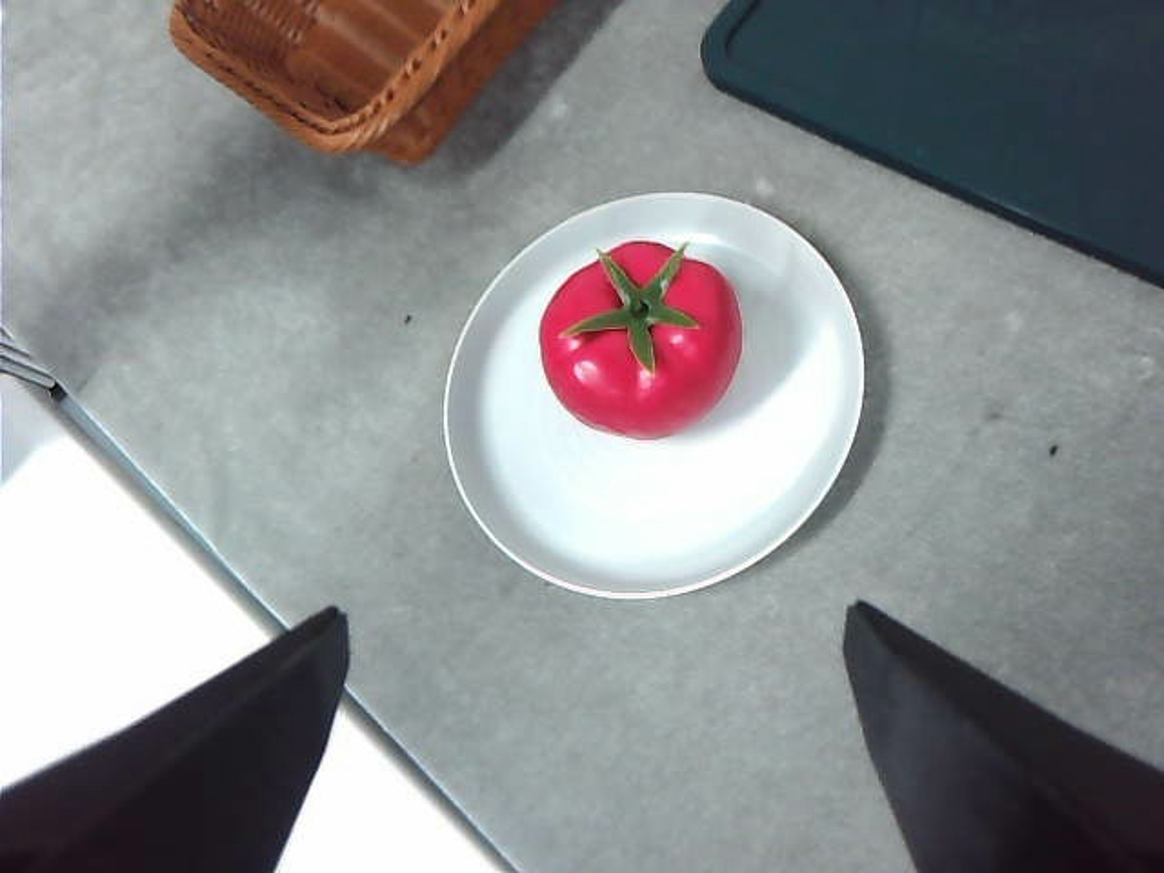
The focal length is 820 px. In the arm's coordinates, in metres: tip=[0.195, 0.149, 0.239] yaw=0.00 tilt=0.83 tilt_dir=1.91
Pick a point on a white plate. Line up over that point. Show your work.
White plate: at (555, 490)
Going straight down, the gripper lands at: (791, 721)
Error right in the picture ≈ -0.094 m
Error up in the picture ≈ 0.097 m
Picture right, in the arm's axes = (cos(yaw), sin(yaw)) = (cos(0.00), sin(0.00)) = (1.000, 0.000)
Picture up, in the arm's axes = (-sin(yaw), cos(yaw)) = (0.000, 1.000)
Move = error right × picture right + error up × picture up = -0.094 × (1.000, 0.000) + 0.097 × (0.000, 1.000) = (-0.094, 0.097) m
New position = tip + move = (0.195, 0.149) + (-0.094, 0.097) = (0.101, 0.246) m
Distance to move = √((-0.094)² + 0.097²) = 0.135 m
Lined up to begin with (within 0.02 m)? 0.135 ≥ 0.02, so no
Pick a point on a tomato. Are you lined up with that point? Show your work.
Tomato: at (641, 335)
Going straight down, the gripper lands at: (791, 721)
Error right in the picture ≈ -0.034 m
Error up in the picture ≈ 0.132 m
Picture right, in the arm's axes = (cos(yaw), sin(yaw)) = (cos(0.00), sin(0.00)) = (1.000, 0.000)
Picture up, in the arm's axes = (-sin(yaw), cos(yaw)) = (0.000, 1.000)
Move = error right × picture right + error up × picture up = -0.034 × (1.000, 0.000) + 0.132 × (0.000, 1.000) = (-0.034, 0.132) m
New position = tip + move = (0.195, 0.149) + (-0.034, 0.132) = (0.161, 0.281) m
Distance to move = √((-0.034)² + 0.132²) = 0.136 m
Lined up (within 0.02 m)? 0.136 ≥ 0.02, so no
